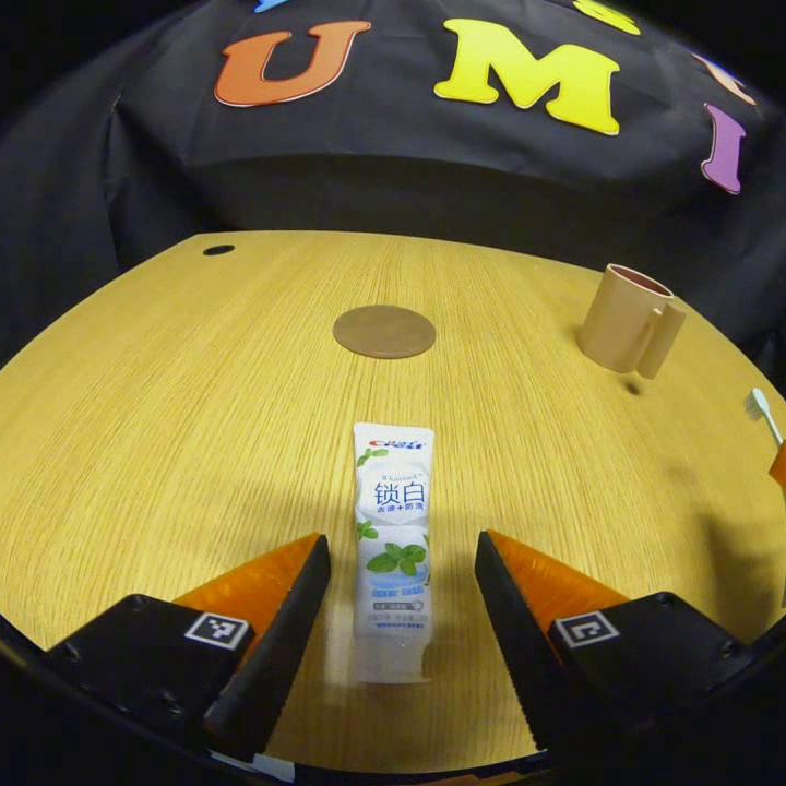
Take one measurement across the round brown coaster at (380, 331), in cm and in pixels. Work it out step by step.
Actual size ≈ 9.0 cm
Opposite edges: (333, 331), (435, 331)
Size in the image = 435 − 333 = 102 px
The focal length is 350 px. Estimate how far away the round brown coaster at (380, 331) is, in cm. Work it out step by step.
Distance = focal length × actual size ÷ size in the image = 350 × 9.0 ÷ 102 = 30.9 cm
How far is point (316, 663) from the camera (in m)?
0.10
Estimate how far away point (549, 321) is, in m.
0.36
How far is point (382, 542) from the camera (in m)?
0.14
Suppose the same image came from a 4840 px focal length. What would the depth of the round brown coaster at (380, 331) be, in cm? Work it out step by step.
Distance = focal length × actual size ÷ size in the image = 4840 × 9.0 ÷ 102 = 427.1 cm
